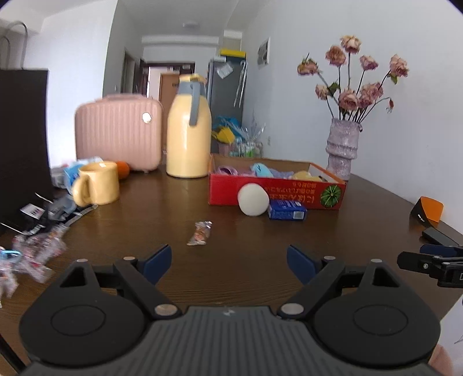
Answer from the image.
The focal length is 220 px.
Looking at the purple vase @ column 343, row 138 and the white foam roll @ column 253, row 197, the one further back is the purple vase.
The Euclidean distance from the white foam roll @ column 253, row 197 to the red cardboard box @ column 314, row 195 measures 6.3 inches.
